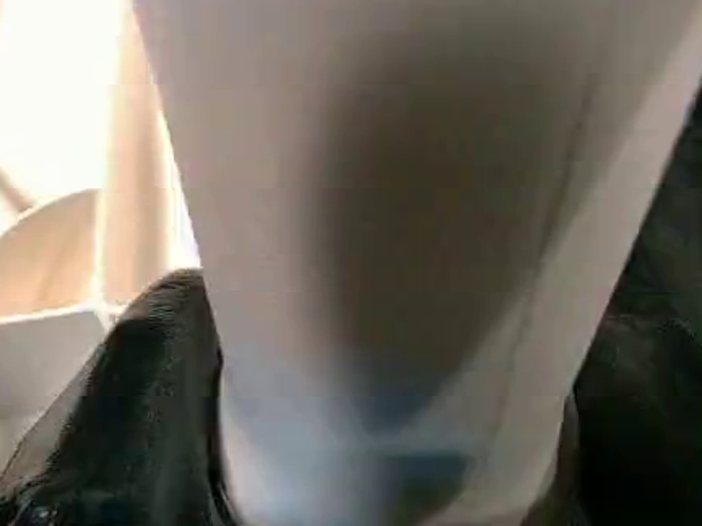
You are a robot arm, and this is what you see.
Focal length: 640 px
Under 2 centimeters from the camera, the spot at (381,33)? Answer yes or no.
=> No.
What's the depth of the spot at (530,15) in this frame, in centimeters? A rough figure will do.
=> Approximately 4 centimeters.
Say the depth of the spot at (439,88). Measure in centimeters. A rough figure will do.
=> Estimated at 4 centimeters.
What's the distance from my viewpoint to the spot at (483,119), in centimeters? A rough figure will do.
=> It's about 5 centimeters away.
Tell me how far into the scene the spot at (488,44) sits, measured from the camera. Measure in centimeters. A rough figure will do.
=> 4 centimeters.
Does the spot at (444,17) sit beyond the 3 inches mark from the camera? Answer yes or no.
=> No.
